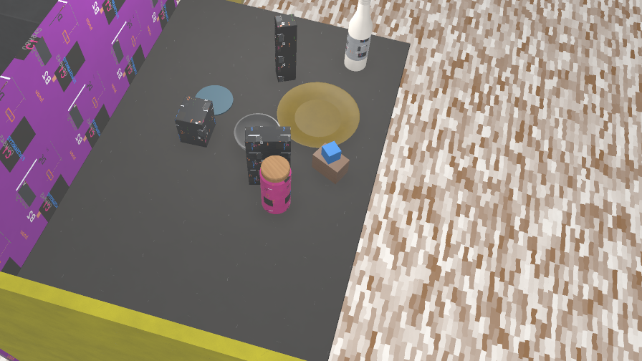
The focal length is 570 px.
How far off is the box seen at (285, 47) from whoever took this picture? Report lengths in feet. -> 4.6 ft
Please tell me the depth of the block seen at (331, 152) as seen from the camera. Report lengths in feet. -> 4.2 ft
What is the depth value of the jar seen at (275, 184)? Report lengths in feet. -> 3.9 ft
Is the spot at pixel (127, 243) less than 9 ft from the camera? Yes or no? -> Yes
